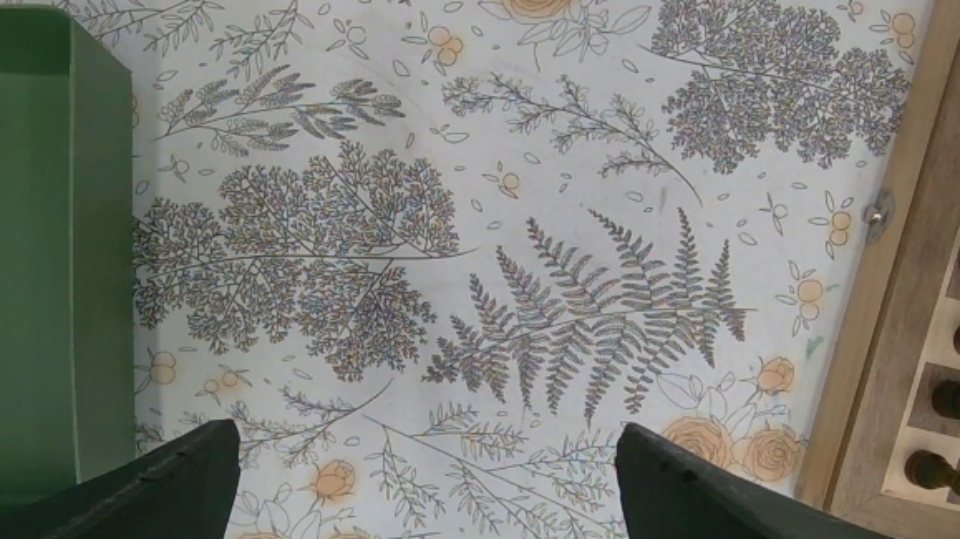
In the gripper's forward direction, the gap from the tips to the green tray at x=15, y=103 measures 18 centimeters.
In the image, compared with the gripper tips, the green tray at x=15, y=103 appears higher.
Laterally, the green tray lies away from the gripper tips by 18 centimeters left.
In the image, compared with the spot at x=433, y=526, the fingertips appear higher.
